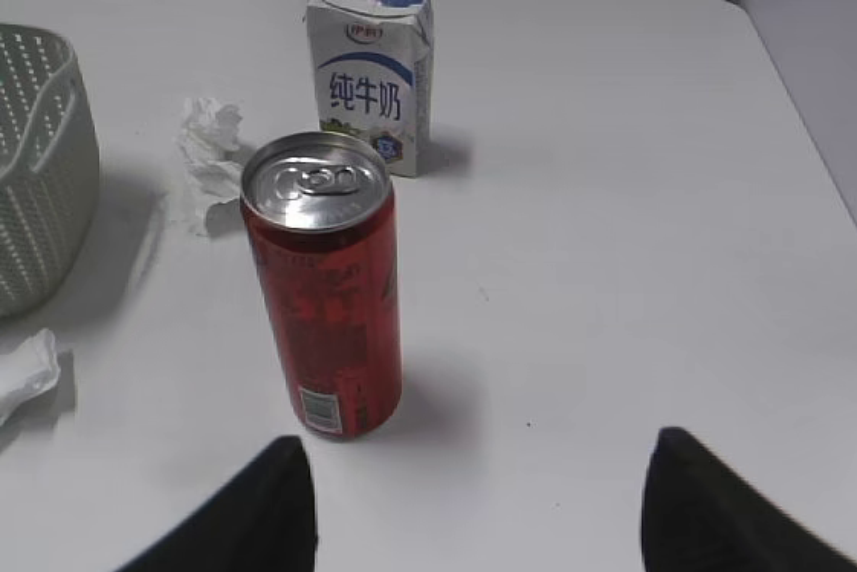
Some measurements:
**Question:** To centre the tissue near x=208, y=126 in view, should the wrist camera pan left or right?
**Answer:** Left.

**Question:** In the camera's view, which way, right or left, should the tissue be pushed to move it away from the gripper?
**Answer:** Left.

